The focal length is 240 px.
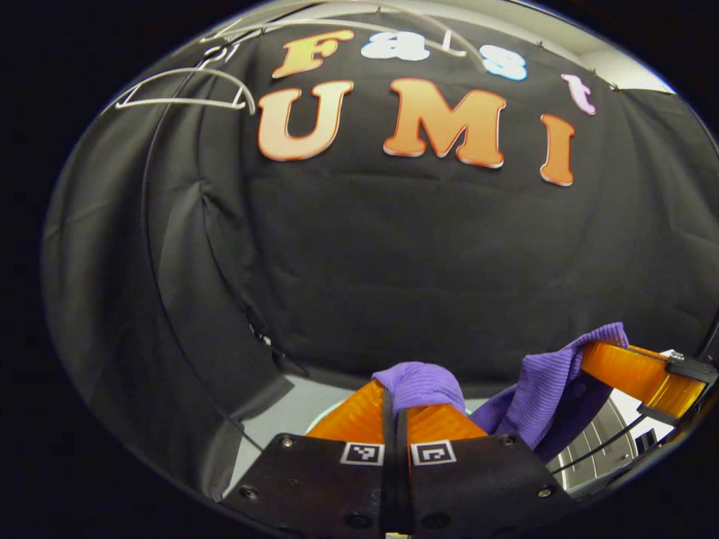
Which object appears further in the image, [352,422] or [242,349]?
[242,349]

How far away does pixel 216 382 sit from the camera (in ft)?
2.126

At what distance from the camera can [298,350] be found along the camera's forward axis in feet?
2.933

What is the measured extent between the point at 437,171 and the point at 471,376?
2.858 feet

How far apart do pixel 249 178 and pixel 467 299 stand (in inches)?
33.53

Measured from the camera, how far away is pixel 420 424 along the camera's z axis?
0.088m

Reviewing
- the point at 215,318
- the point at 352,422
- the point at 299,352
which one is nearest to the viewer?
the point at 352,422

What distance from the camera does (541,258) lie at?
585mm

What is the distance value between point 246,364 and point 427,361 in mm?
683

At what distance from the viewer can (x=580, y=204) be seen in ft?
1.505

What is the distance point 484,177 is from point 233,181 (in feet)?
2.648

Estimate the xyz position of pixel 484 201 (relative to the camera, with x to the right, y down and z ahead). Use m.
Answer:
(0.347, -0.223, 0.585)

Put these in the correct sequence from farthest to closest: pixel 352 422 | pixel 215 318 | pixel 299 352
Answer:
pixel 299 352, pixel 215 318, pixel 352 422

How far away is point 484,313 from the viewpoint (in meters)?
0.700

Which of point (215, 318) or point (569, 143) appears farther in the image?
point (215, 318)

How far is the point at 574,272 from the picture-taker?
521 mm

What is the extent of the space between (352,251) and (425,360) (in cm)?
52.5

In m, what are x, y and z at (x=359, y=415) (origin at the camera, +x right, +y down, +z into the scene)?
(-0.003, 0.081, 0.098)

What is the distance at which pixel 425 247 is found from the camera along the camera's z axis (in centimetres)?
66.4

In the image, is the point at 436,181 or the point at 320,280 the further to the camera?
the point at 320,280

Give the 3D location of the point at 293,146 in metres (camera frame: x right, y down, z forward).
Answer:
(-0.212, -0.417, 0.618)

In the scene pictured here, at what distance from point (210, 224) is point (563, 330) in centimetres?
130.2

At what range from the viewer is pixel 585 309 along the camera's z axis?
0.509 metres
